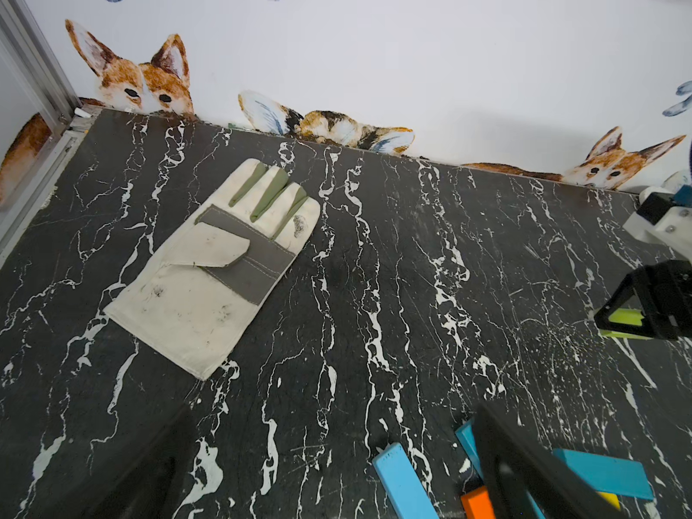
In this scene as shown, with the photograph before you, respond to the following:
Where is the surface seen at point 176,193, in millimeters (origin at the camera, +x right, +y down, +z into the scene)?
(-218, -79, 362)

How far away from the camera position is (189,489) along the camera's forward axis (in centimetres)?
23.3

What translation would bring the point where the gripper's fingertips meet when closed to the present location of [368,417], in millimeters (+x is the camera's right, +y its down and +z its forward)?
(25, 96, 193)

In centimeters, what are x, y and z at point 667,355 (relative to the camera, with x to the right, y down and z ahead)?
(43.1, 12.0, 41.1)

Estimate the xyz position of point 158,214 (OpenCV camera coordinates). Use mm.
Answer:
(-228, -52, 342)

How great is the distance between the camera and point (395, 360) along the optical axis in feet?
1.06

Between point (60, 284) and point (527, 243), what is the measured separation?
0.59 m

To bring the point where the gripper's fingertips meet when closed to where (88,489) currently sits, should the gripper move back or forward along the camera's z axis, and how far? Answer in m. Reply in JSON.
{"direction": "back", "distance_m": 0.043}

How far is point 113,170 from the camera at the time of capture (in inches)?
14.07

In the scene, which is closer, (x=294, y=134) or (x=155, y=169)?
(x=155, y=169)

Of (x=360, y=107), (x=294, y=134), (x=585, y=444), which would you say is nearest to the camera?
(x=585, y=444)

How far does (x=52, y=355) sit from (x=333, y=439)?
0.871ft

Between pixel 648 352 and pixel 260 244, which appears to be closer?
pixel 260 244

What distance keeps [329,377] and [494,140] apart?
1.518 ft

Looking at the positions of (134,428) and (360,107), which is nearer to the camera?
(134,428)

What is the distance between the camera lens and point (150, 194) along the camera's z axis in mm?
353

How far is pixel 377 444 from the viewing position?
0.919ft

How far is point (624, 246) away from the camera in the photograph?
504mm

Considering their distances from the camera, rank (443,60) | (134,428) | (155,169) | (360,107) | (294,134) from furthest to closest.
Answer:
(294,134), (360,107), (443,60), (155,169), (134,428)

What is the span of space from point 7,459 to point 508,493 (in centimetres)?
34.4

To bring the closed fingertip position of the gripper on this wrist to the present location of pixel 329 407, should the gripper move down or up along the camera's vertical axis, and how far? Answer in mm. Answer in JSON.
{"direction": "down", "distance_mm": 86}

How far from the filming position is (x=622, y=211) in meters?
0.55

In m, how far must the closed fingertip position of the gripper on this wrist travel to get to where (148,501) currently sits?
0.05

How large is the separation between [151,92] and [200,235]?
25.6cm

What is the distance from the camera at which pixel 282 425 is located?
0.883 feet

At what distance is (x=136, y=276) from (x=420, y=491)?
0.34 metres

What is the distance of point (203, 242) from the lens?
32.8 cm
